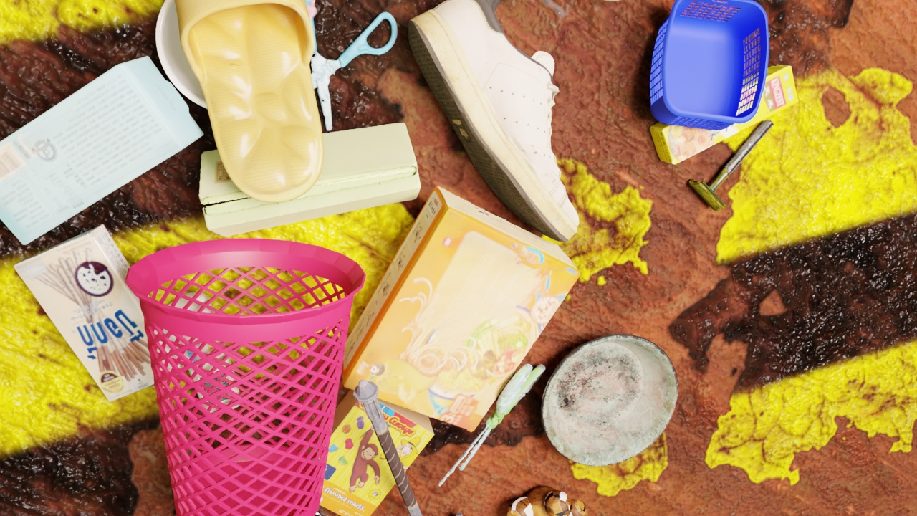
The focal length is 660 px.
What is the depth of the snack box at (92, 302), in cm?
59.2
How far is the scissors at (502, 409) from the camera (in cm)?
66.4
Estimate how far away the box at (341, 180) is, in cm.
58.3
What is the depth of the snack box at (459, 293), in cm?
62.5
